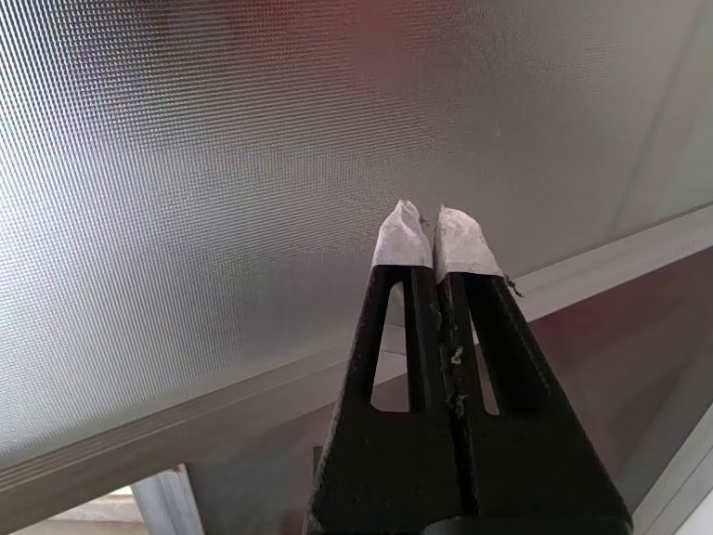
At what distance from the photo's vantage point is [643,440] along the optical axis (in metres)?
0.607

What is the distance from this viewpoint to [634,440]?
0.606m

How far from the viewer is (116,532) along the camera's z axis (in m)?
1.116

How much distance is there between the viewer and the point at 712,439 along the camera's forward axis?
60.6cm

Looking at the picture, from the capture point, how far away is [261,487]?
0.679m

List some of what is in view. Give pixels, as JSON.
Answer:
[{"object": "door", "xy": [154, 118]}]

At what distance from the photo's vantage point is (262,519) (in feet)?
2.414

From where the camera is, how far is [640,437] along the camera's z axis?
0.604 metres

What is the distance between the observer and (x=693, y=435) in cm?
59.9
